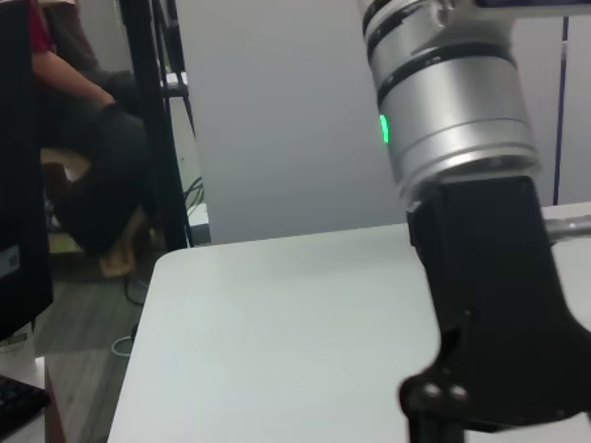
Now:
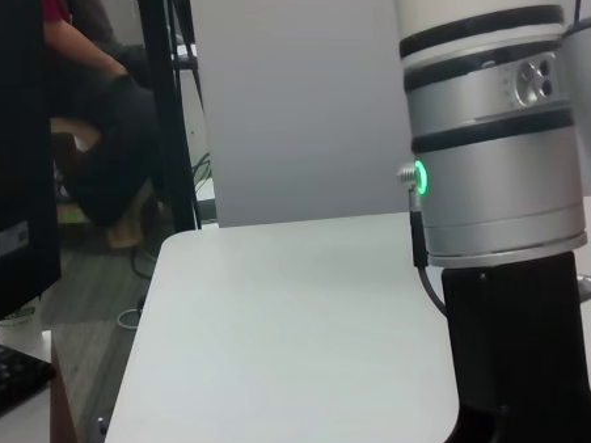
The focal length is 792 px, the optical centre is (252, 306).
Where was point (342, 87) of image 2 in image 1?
[333, 100]
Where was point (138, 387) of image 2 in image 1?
[135, 405]
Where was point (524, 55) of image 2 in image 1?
moved
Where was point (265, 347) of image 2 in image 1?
[264, 361]
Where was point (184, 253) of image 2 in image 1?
[178, 270]
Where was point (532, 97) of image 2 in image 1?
moved
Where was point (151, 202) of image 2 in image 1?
[143, 229]
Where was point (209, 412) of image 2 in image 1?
[209, 428]
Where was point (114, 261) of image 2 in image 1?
[107, 289]
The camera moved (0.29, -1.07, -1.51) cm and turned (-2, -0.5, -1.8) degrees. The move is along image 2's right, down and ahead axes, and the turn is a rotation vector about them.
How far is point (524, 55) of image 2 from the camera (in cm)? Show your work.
Match in image 1: it moved, so can't triangulate
Estimated depth ≈ 26.5 cm
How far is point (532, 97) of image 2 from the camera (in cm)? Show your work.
Match in image 1: it moved, so can't triangulate
Estimated depth ≈ 26.9 cm
